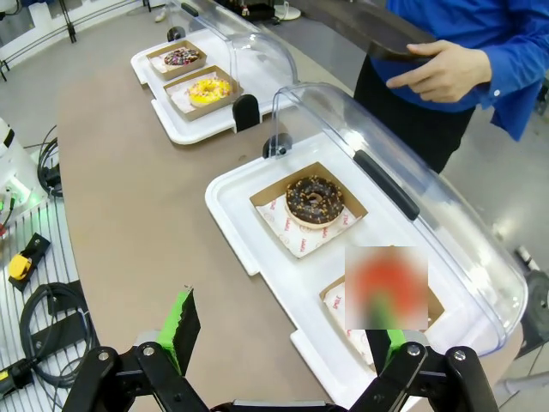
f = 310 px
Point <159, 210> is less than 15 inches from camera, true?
Nope
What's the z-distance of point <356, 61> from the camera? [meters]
2.268 meters or so.
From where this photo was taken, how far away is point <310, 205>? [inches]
Approximately 18.8 inches.
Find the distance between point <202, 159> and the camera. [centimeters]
57.2 centimeters.
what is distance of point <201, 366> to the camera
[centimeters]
The camera is 38.0 centimeters from point <201, 366>.
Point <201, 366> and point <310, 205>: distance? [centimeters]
Roughly 28.7 centimeters.
